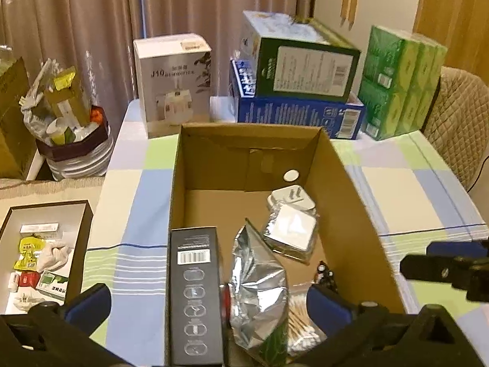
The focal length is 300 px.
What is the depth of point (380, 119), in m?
0.580
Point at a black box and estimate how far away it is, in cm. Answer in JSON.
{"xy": [196, 313], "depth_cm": 23.2}
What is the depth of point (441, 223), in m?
0.451
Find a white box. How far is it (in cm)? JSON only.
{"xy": [173, 64], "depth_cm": 48.6}
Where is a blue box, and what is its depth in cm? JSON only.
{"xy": [342, 120], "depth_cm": 57.2}
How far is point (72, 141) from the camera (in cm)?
98.8
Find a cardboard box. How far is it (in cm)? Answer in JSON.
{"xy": [298, 59], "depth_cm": 47.6}
